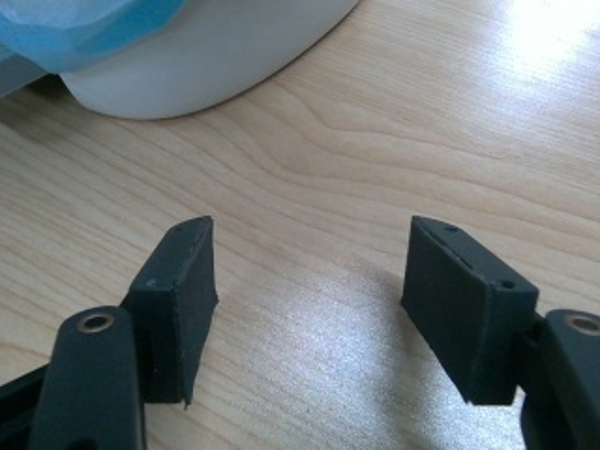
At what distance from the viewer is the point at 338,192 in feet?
0.435

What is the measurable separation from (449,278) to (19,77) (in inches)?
5.41

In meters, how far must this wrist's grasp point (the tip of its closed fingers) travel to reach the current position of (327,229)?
0.015

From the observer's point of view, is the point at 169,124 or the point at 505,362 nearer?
the point at 505,362

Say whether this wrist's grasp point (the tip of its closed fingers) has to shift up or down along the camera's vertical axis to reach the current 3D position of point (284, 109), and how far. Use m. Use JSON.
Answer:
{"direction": "up", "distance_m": 0.049}

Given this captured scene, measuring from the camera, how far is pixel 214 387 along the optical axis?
10.0 centimetres

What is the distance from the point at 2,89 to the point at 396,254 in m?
0.131

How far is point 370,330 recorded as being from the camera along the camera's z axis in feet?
0.357

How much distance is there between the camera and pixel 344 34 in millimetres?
177

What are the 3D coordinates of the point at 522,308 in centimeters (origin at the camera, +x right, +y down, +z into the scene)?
(3.6, 1.3, 6.8)

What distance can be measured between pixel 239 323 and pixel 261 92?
0.091 meters

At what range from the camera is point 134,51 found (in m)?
0.116

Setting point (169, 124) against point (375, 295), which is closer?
point (375, 295)

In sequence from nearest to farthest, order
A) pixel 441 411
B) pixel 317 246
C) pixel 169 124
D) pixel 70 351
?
pixel 70 351
pixel 441 411
pixel 317 246
pixel 169 124

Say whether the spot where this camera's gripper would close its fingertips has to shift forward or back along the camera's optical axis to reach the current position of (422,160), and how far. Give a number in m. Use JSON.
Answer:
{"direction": "forward", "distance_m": 0.028}

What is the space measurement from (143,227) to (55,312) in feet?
0.111

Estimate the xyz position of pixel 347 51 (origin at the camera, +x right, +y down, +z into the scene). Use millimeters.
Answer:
(20, -72, 171)

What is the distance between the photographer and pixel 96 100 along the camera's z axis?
134 millimetres

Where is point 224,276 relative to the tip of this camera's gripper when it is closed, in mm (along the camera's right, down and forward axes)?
(-24, 8, 3)

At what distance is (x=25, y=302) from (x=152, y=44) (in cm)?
8.2

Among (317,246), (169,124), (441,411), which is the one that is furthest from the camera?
(169,124)

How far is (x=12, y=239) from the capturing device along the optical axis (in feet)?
0.392

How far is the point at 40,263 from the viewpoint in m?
0.116

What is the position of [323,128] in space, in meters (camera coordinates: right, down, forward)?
(0.008, -0.035, 0.147)

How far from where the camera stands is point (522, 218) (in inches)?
5.11

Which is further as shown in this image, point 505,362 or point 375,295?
point 375,295

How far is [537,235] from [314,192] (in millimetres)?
68
